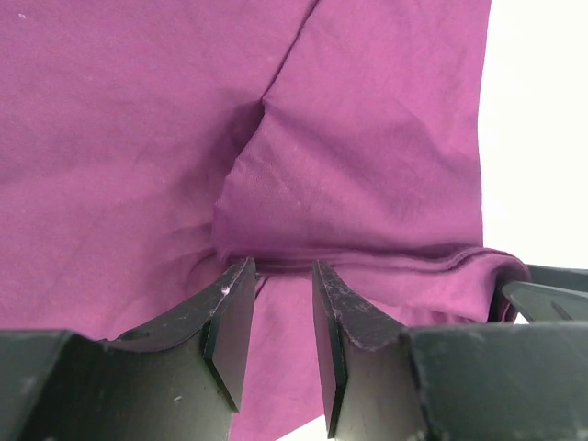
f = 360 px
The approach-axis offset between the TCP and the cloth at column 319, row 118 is 122 millimetres.
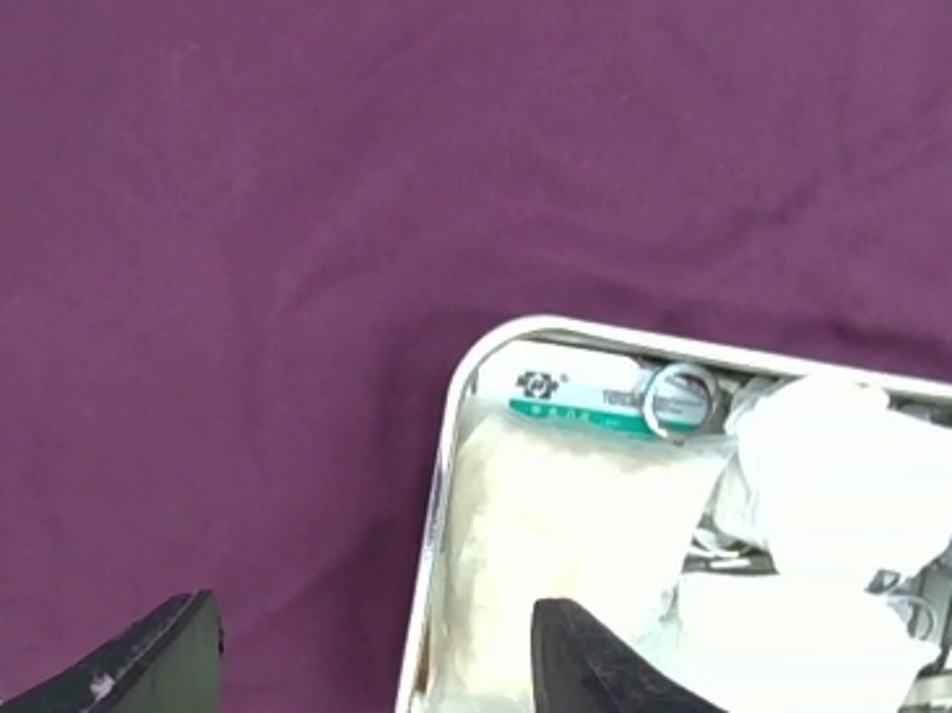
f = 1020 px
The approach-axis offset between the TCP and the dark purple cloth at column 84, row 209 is 187 millimetres.
